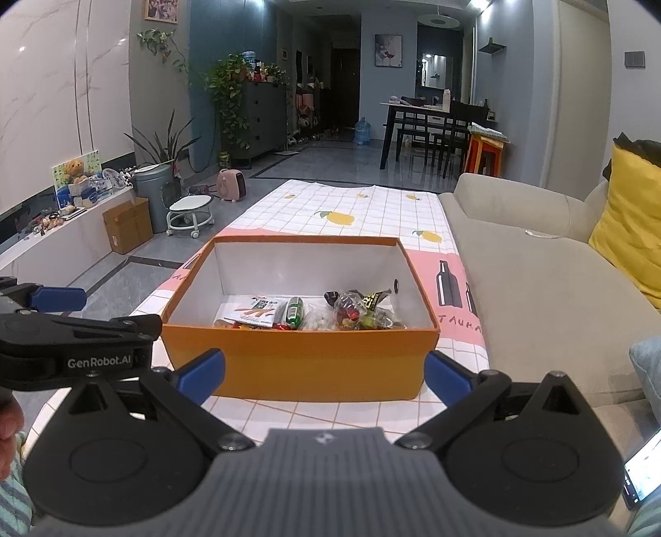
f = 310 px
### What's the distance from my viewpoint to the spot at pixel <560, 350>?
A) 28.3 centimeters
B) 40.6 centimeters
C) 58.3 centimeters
B) 40.6 centimeters

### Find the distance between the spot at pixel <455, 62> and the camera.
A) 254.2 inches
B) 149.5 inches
B) 149.5 inches

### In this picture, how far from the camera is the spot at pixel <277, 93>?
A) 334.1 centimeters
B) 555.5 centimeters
A) 334.1 centimeters

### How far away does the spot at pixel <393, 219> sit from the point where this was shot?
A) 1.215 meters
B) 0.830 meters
B) 0.830 meters

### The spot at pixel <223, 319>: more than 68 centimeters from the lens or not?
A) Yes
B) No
B) No

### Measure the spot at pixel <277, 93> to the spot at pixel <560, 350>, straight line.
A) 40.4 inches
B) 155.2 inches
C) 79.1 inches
B) 155.2 inches

